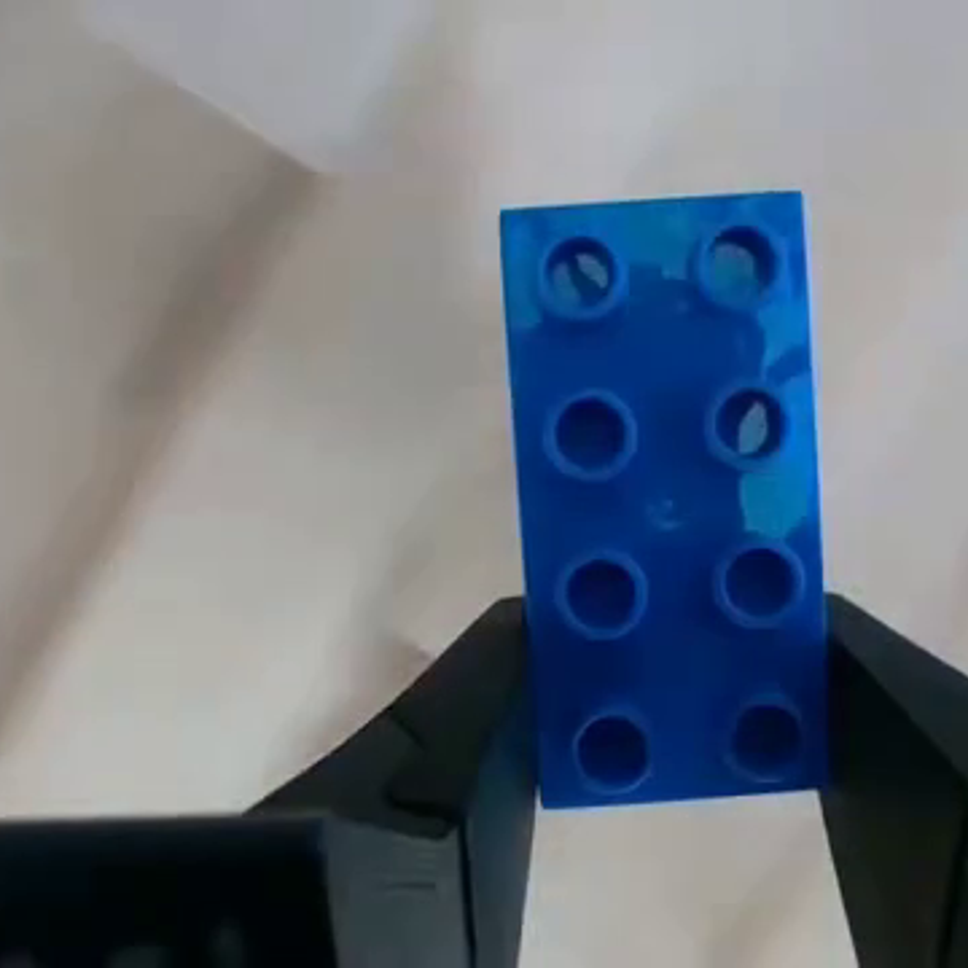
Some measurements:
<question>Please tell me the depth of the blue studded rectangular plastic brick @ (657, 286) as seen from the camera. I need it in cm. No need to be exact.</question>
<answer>9 cm</answer>
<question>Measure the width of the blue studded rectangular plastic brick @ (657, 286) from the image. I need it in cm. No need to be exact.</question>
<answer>3 cm</answer>
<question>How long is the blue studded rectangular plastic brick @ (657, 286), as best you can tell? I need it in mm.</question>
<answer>62 mm</answer>
